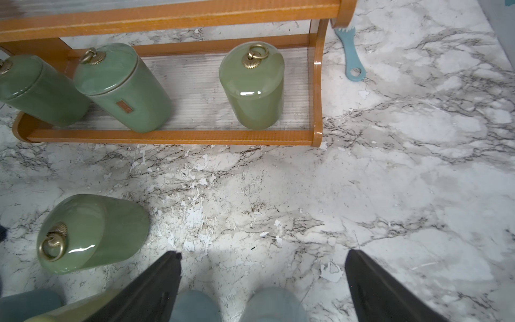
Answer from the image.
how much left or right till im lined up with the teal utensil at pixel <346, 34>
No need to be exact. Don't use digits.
Fifteen centimetres right.
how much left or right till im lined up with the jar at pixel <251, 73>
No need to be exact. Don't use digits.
One centimetre left.
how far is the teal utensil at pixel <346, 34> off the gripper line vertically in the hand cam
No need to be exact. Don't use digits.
Thirteen centimetres up.
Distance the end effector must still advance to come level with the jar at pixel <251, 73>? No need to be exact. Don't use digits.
Fifteen centimetres.
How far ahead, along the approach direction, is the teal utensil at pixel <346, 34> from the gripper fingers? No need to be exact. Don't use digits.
Thirty-two centimetres.
